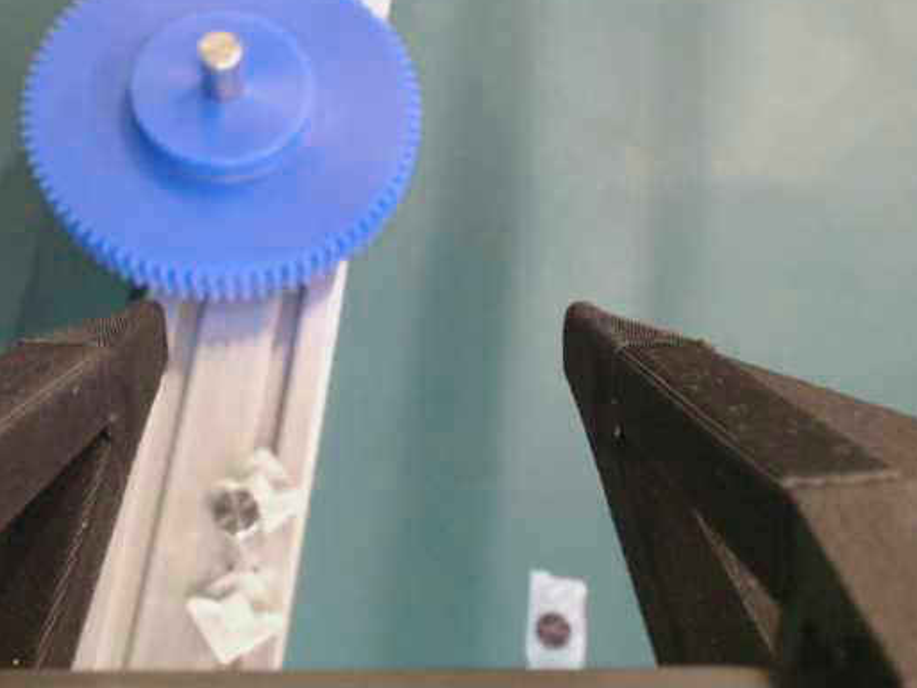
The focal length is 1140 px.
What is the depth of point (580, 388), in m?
0.158
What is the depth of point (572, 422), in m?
0.367
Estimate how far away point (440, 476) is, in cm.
35.3
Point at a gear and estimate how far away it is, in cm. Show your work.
Position in the image: (220, 102)
Endpoints: (39, 47), (396, 203)
Span in the image = √((396 - 39)² + (203 - 47)²) = 390 px
Actual span ≈ 12.1 cm
Distance from the camera = focal length × actual span / span in the image = 1140 × 12.1 / 390 = 35.4 cm
